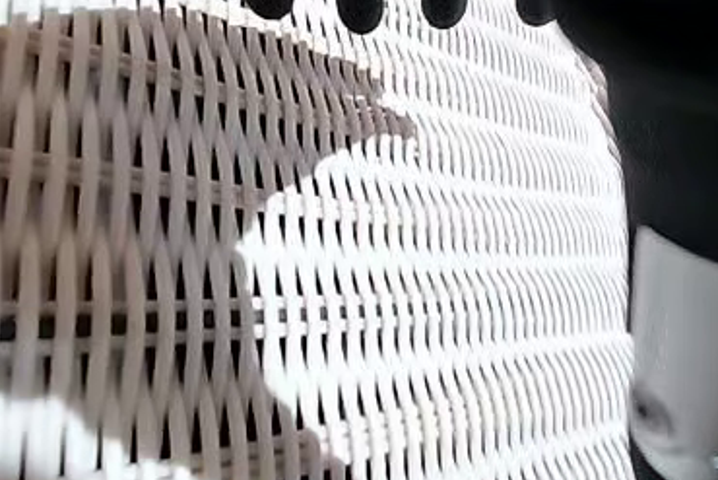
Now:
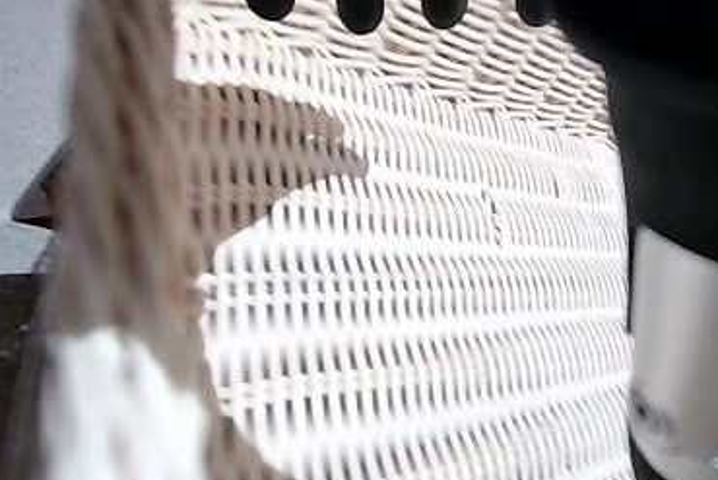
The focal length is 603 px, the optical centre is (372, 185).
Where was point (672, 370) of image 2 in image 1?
on the gripper
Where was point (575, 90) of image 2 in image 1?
out of view
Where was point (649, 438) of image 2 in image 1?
on the gripper
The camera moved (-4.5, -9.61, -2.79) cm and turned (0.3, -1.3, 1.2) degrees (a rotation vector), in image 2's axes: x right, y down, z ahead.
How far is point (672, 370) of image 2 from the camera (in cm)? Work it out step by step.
Match in image 1: it moves with the camera, so can't triangulate
Depth by eye ≈ 7.4 cm
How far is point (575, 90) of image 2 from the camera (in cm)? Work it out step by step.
Match in image 1: out of view, so can't triangulate
Depth by eye ≈ 29.4 cm
